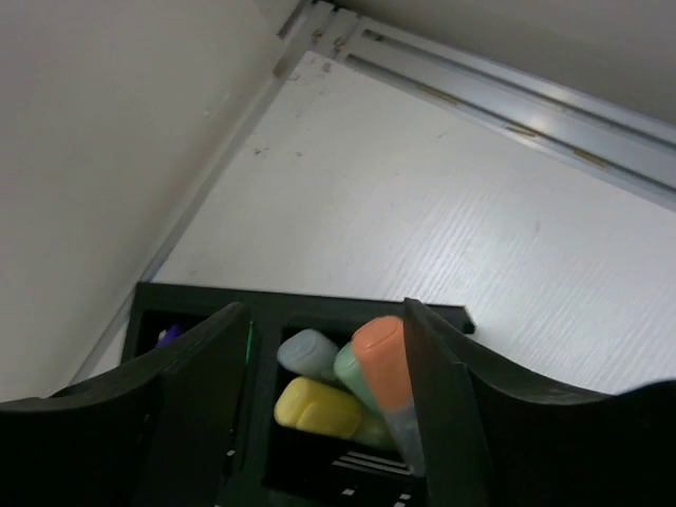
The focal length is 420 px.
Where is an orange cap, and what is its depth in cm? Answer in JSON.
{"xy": [378, 348], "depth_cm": 17.0}
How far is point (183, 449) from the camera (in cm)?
9.0
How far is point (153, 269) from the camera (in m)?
0.419
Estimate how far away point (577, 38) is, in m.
0.292
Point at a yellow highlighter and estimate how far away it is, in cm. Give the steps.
Position in the image: (313, 407)
Edges: (331, 435), (343, 392)
Apparent size = √((343 − 331)² + (435 − 392)²) = 45 px
Real size ≈ 2.1 cm
Depth = focal length × real size / apparent size = 420 × 2.1 / 45 = 19.6 cm
